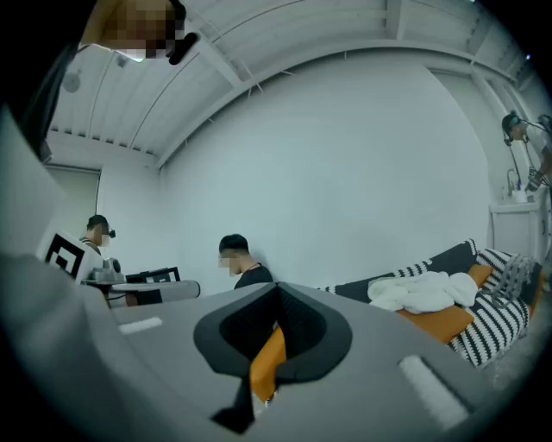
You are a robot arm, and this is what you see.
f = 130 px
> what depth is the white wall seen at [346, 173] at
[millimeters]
Maybe 849 millimeters.
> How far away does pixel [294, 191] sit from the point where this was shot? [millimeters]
The camera is 1004 millimeters from pixel [294, 191].
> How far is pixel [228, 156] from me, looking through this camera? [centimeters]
Pixel [228, 156] sits about 134.6 centimeters away.
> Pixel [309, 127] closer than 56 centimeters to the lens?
no
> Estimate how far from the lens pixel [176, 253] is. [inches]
The camera is 67.1 inches from pixel [176, 253].
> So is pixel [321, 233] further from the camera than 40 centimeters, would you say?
yes
